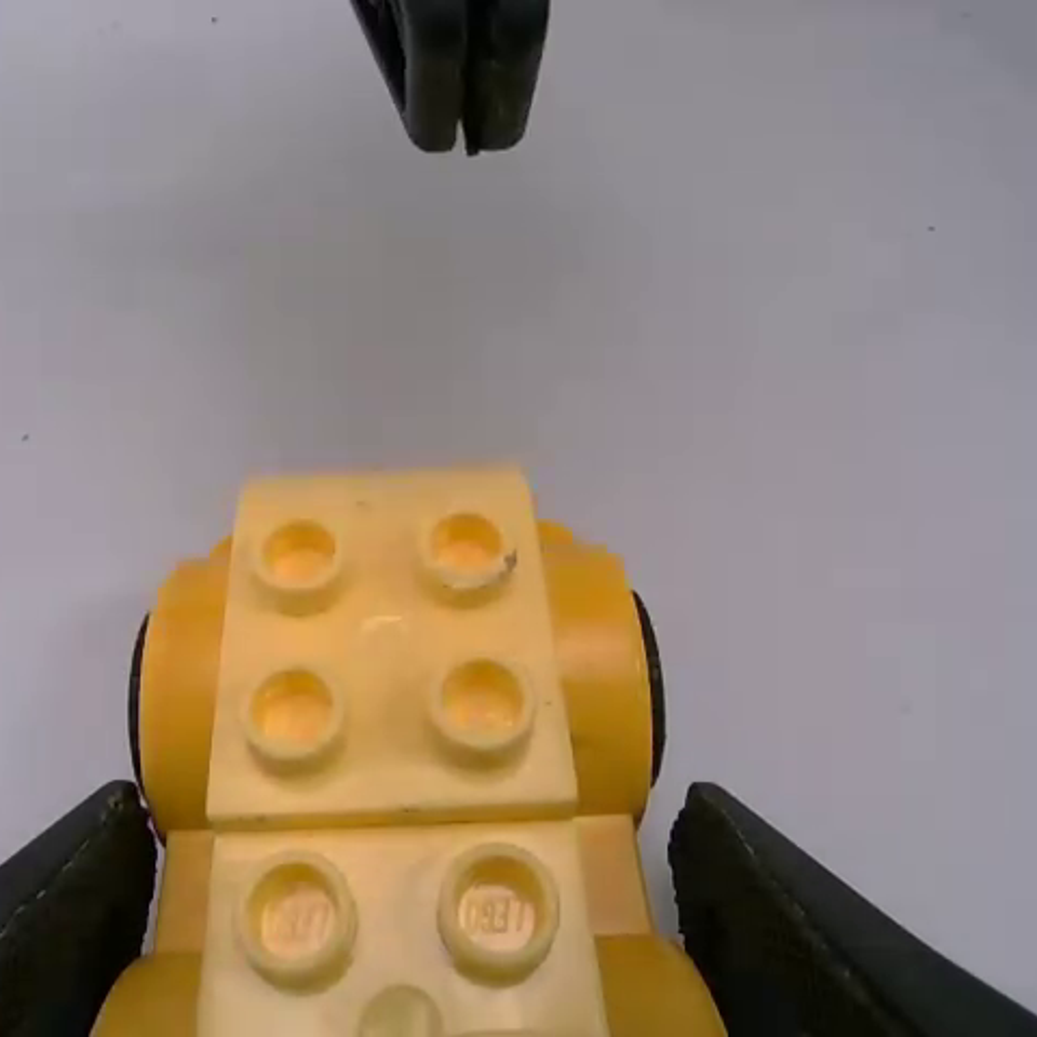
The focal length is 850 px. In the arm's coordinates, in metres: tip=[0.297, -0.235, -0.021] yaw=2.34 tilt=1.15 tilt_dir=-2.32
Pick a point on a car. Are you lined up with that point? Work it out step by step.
Car: pixel (394, 651)
Where the gripper would land if lowered vertically: (405, 832)
Offset right in the image ≈ 0.003 m
Offset up in the image ≈ 0.010 m
Image right, in the arm's axes = (cos(yaw), sin(yaw)) = (cos(2.34), sin(2.34)) = (-0.696, 0.718)
Image up, in the arm's axes = (-sin(yaw), cos(yaw)) = (-0.718, -0.696)
Move = offset right × image right + offset up × image up = 0.003 × (-0.696, 0.718) + 0.010 × (-0.718, -0.696) = (-0.009, -0.005) m
New position = tip + move = (0.297, -0.235) + (-0.009, -0.005) = (0.288, -0.240) m
Length of the move = √((-0.009)² + (-0.005)²) = 0.010 m
Lined up (within 0.02 m)? 0.010 < 0.02, so yes
